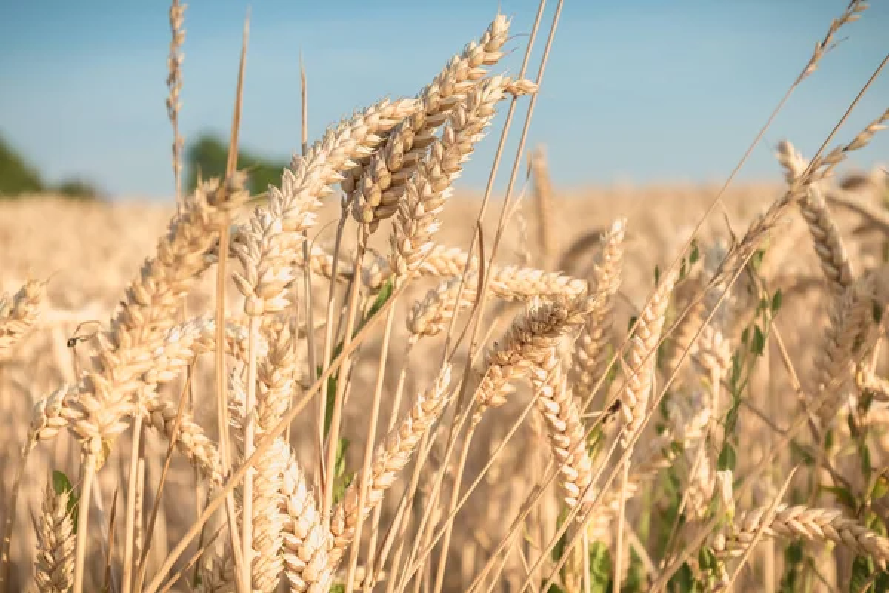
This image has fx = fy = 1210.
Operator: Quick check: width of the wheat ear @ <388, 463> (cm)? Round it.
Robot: 1
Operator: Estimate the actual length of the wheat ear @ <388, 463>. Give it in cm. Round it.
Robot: 8
